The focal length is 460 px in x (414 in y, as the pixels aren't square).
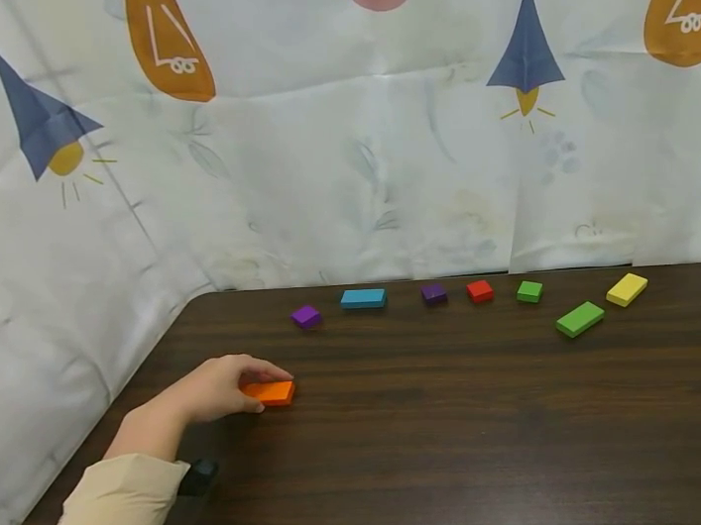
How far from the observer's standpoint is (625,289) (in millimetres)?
554

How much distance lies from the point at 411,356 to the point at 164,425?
272mm

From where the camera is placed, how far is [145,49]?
576 millimetres

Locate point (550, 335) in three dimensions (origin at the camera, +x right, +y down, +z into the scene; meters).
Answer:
(0.258, 0.106, 0.557)

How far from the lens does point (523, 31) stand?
45.3 centimetres

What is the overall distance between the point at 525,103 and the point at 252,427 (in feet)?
1.676

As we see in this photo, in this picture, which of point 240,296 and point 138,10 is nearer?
point 138,10

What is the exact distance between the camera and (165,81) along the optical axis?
591mm

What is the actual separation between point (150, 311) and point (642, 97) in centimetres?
70.8

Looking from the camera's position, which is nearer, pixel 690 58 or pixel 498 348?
pixel 690 58

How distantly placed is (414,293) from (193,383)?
1.071 feet

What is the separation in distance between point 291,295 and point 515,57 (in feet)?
1.623

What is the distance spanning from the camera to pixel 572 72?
1.641 ft

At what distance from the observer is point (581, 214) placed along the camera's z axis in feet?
1.999

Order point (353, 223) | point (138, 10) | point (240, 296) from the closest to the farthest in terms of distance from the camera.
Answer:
point (138, 10), point (353, 223), point (240, 296)

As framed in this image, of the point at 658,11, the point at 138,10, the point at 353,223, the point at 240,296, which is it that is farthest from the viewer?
the point at 240,296

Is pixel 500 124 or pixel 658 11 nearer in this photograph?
pixel 658 11

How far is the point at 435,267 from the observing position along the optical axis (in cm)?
70.4

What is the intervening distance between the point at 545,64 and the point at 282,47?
0.277 meters

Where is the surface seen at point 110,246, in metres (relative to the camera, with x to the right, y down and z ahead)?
(-0.273, -0.018, 0.637)

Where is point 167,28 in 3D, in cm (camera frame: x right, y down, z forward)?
(-17.5, -26.1, 54.7)

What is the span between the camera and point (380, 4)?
502 mm

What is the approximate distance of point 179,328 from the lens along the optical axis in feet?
2.415
